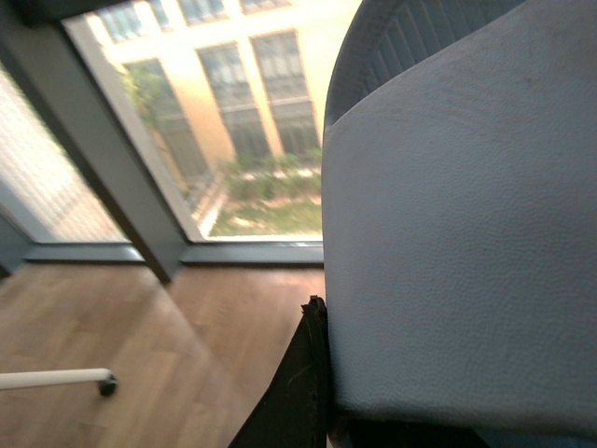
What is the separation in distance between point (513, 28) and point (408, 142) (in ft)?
0.088

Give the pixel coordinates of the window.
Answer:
(234, 122)

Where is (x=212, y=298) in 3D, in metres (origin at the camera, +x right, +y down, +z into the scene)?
(-0.275, 0.223, 1.201)

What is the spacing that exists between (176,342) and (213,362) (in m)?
0.155

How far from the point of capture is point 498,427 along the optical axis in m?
0.056

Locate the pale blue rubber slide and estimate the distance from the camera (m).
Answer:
(457, 234), 0.063 m

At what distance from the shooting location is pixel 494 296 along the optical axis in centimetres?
5.9

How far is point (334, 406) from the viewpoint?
72 millimetres

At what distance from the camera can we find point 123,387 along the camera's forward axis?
1.033m

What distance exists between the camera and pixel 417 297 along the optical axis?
6.4 cm

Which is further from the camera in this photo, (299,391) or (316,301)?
(316,301)

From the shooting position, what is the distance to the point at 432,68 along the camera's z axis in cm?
7.2

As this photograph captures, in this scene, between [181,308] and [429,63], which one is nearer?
[429,63]

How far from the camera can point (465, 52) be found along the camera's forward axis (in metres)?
0.069

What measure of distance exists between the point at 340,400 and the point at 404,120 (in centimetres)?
5.6

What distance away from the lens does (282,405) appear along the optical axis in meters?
0.062

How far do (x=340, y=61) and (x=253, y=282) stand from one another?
113.5cm

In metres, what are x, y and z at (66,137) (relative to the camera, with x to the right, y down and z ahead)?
(-0.562, -0.223, 0.897)
